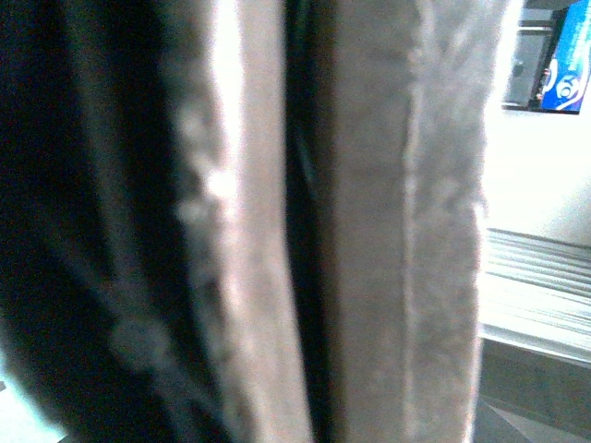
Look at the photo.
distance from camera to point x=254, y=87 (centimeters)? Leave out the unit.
6
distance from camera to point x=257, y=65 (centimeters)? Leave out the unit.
6
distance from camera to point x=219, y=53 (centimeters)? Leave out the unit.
6
